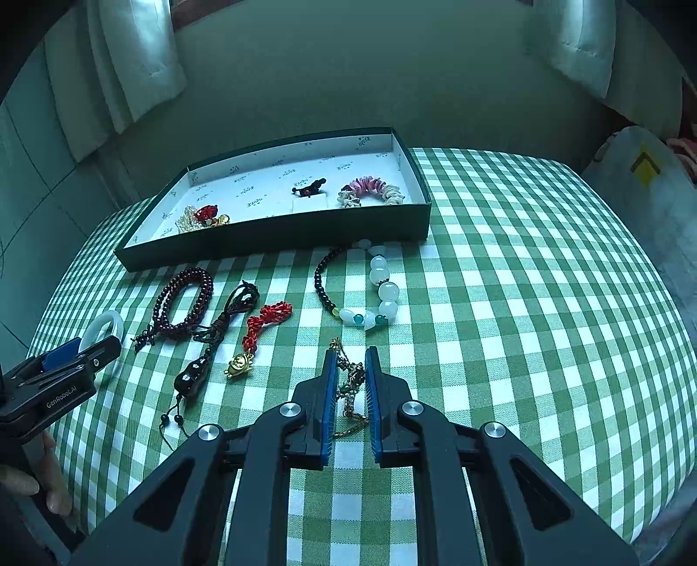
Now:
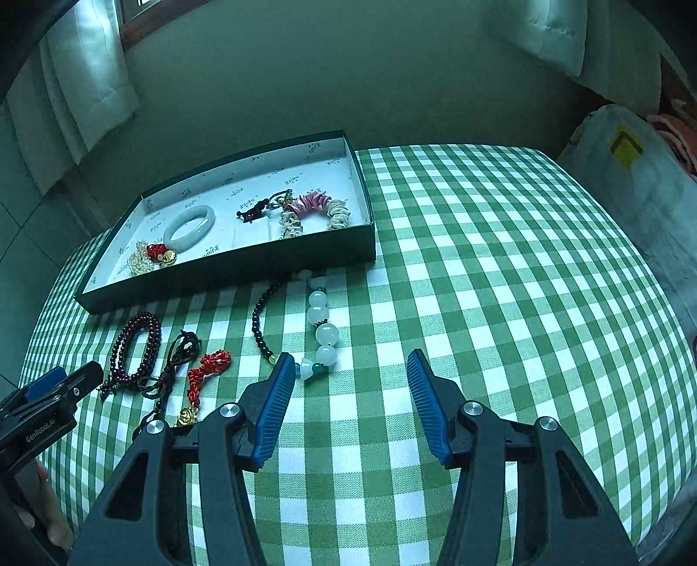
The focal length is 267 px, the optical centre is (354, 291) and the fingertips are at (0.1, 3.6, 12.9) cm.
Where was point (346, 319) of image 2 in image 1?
[403, 283]
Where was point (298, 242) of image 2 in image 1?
[360, 212]
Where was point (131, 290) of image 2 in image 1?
[179, 248]
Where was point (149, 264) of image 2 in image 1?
[199, 226]
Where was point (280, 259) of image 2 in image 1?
[341, 228]
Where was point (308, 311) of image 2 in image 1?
[369, 273]
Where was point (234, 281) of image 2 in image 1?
[293, 245]
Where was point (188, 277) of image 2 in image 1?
[244, 238]
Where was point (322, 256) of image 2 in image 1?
[380, 229]
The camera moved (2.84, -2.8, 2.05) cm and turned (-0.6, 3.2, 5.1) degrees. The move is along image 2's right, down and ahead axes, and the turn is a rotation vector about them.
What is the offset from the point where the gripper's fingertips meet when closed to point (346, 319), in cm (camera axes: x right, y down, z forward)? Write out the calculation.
Same point in image 1: (403, 283)
Lens distortion: small
With the camera's turn undone = (403, 283) rotated by (0.6, -3.2, -5.1) degrees = (387, 277)
Parallax in y = 277 - 319 = -42 px
Pixels from centre = 277 - 291 = -14 px
Depth = (focal length * move down - pixels from centre * move ahead) / parallax = (267 * (-2.8) - (-14) * 2.05) / (-42) = (-747.6 - (-28.7)) / (-42) = -718.9 / (-42) = 17.1 cm
Right of the camera = (x - centre x) * depth / focal length = (346 - 354) * 17.1 / 267 = -0.5 cm
Down from the camera = (y - centre y) * depth / focal length = (319 - 291) * 17.1 / 267 = 1.8 cm
From the fingertips = (right, down, depth) - fingertips = (-0.5, 1.8, 17.1) - (0.1, 3.6, 12.9) = (-0.6, -1.8, 4.2) cm
Between the fingers? no
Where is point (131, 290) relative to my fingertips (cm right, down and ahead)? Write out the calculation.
Same point in image 1: (179, 248)
Lens distortion: too large to triangulate
Estimated depth ~ 17.7 cm
Right of the camera ~ -19.9 cm
Down from the camera ~ 0.0 cm
From the fingertips = (right, down, depth) - fingertips = (-19.9, 0.0, 17.7) - (0.1, 3.6, 12.9) = (-20.0, -3.6, 4.8) cm
Between the fingers? no
